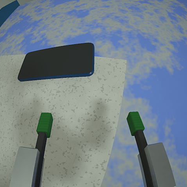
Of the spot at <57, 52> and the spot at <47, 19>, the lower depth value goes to the spot at <57, 52>.
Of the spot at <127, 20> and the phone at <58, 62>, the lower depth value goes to the phone at <58, 62>.
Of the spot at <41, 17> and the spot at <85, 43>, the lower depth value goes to the spot at <85, 43>.
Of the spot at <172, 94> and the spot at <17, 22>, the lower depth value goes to the spot at <172, 94>.
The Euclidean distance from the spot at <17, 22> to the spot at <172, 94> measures 54.2 centimeters.
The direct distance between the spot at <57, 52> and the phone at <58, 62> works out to 3.0 centimeters.
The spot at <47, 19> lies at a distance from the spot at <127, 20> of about 23.6 centimeters.
